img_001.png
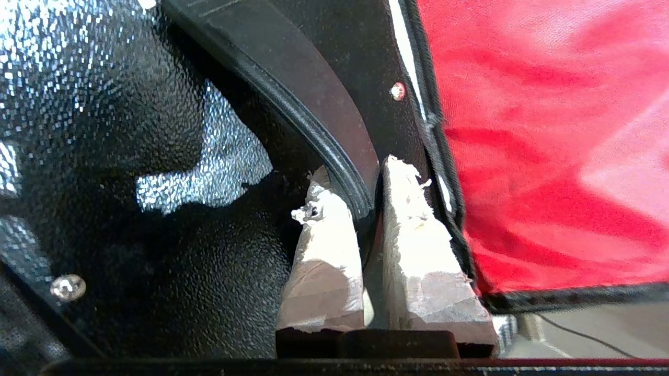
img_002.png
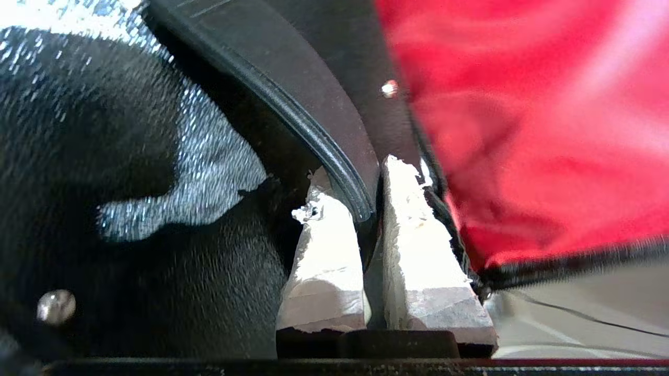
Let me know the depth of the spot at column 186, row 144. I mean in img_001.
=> By my estimate, the spot at column 186, row 144 is 0.108 m from the camera.
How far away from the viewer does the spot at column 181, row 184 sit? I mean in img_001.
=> Along the camera's viewing axis, the spot at column 181, row 184 is 0.108 m out.
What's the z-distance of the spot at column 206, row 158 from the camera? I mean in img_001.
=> The distance from the camera to the spot at column 206, row 158 is 0.112 m.
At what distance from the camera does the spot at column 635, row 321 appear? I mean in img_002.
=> The estimated depth of the spot at column 635, row 321 from the camera is 0.375 m.
